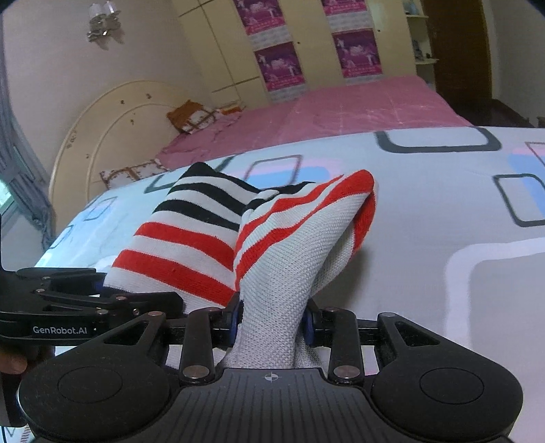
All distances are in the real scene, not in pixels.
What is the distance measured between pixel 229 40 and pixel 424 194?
95.32 inches

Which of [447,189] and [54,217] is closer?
[447,189]

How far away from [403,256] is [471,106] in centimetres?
293.2

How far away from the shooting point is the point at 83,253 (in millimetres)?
472

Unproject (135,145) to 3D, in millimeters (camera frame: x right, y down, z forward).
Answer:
(-865, -494, 1421)

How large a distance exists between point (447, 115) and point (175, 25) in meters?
2.331

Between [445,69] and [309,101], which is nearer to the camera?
[309,101]

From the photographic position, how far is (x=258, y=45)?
1.960 m

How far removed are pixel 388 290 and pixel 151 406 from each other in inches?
8.56

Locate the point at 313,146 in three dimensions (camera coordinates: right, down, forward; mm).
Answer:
(80, -144, 478)

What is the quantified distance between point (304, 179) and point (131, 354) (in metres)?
0.369

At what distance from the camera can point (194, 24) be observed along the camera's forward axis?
6.007 feet

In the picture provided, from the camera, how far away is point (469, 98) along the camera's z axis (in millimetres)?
1999

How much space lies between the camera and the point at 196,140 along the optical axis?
1.652 meters

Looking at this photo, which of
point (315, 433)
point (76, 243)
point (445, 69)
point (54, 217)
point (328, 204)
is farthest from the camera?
point (445, 69)

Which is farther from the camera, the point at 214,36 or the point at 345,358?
the point at 214,36

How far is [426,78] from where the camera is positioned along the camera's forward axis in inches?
80.04

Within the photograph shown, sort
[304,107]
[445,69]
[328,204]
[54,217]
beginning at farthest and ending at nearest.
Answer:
[445,69] > [304,107] > [54,217] > [328,204]

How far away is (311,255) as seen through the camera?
0.409 ft

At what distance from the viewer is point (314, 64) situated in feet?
6.563

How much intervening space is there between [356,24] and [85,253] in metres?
2.433

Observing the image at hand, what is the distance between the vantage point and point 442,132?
391mm

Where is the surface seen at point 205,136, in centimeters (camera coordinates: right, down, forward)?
(-47.0, -60.2, 170.1)
